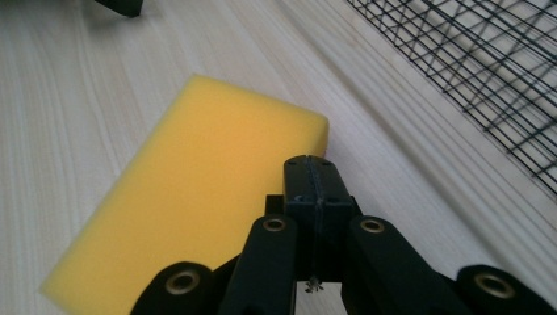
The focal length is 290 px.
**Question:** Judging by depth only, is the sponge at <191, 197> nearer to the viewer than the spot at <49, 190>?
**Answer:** Yes.

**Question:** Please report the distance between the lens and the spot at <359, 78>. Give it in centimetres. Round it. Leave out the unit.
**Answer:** 16

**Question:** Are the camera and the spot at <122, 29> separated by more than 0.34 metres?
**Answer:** No.

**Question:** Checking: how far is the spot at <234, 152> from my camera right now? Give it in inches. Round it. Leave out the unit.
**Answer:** 4

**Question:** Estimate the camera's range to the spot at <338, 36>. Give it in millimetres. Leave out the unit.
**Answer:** 173

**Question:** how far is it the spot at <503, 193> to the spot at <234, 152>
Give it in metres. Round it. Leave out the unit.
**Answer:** 0.12

